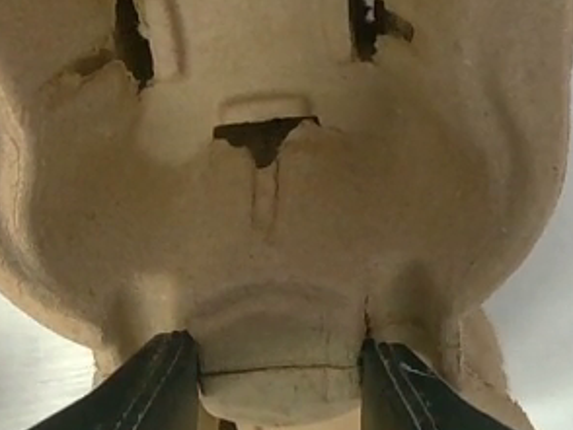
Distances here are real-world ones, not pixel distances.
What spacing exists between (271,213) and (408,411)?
0.175 ft

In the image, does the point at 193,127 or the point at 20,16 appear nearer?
the point at 20,16

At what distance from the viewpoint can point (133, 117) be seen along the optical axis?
149mm

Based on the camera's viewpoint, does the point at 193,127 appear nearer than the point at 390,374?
No

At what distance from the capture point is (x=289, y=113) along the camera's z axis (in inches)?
5.75

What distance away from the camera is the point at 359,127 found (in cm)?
14.4

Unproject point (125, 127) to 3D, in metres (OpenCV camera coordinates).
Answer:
(-0.031, -0.017, 0.148)

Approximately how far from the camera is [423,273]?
0.136 metres

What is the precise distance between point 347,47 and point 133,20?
4.1 cm

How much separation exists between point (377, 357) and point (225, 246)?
0.036 meters

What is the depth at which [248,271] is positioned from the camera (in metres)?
0.141

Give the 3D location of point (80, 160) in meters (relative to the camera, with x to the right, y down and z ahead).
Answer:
(-0.038, -0.010, 0.141)

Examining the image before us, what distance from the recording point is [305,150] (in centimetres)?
14.7

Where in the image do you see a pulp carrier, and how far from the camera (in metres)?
(230, 74), 0.144 metres

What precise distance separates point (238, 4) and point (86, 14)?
2.7 centimetres

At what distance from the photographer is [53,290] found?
13.8 centimetres

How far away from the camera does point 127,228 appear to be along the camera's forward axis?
14.6cm
